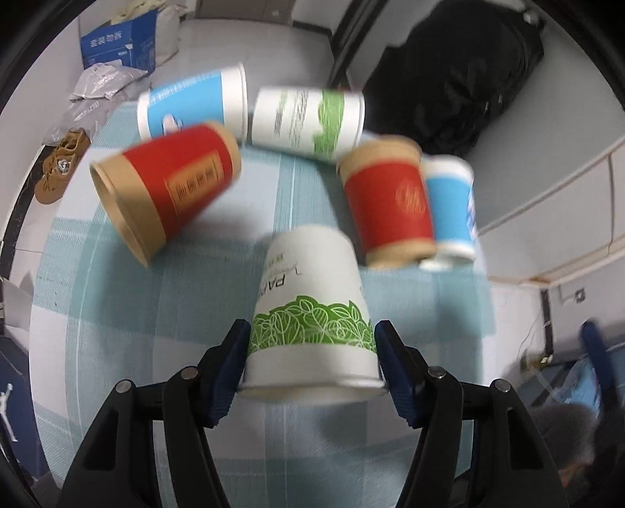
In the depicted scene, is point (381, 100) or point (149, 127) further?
point (381, 100)

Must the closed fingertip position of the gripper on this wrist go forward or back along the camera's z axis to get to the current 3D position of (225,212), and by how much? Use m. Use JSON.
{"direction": "forward", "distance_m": 0.027}

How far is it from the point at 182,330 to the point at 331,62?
1.67 meters

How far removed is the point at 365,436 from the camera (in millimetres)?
134

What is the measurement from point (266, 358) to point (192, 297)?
0.08 metres

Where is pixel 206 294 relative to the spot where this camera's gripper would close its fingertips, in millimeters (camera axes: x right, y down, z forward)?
(-63, -17, 5)

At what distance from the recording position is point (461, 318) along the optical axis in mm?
194

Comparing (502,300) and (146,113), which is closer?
(146,113)

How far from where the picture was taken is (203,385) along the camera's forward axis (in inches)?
2.64

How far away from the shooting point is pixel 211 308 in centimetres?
13.4

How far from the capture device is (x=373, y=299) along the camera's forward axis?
0.17m

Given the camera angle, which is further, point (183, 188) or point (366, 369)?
point (183, 188)

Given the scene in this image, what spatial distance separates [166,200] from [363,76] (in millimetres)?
1075

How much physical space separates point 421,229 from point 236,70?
0.17 metres

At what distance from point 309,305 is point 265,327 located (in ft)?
0.07

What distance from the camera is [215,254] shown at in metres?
0.15

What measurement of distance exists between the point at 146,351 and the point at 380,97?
0.52 meters

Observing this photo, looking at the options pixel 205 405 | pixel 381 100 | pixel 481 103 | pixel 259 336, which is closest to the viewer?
pixel 205 405

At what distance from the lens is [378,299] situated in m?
0.17

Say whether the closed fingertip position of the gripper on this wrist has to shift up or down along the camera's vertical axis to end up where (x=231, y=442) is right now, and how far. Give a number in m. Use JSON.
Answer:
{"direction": "down", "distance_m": 0.070}

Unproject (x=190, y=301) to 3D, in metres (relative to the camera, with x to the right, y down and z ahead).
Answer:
(-0.073, 0.021, 0.131)

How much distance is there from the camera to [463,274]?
0.702 feet

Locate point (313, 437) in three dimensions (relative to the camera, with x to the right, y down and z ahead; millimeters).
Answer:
(1, 109, 125)

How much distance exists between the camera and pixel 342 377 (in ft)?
0.24

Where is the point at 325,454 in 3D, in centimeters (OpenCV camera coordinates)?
(0.9, 12.4, 12.2)

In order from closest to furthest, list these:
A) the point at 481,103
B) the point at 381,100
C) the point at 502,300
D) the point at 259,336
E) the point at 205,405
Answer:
1. the point at 205,405
2. the point at 259,336
3. the point at 481,103
4. the point at 381,100
5. the point at 502,300

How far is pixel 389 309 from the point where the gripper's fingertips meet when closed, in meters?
0.07
